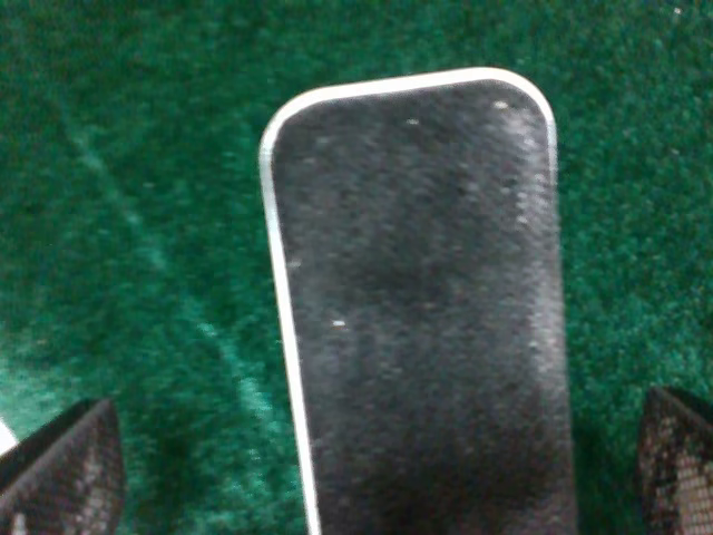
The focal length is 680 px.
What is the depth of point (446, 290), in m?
0.130
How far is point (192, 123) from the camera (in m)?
0.155
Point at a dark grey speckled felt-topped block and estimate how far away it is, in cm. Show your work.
Location: (409, 188)
Opposite edges: (280, 314), (561, 299)
Span in pixels = sqrt((561 - 280)**2 + (314 - 299)**2) = 281 px
Actual span ~ 5.4 cm
Depth = focal length * actual span / span in pixels = 680 * 5.4 / 281 = 13.1 cm
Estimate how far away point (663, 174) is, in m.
0.157
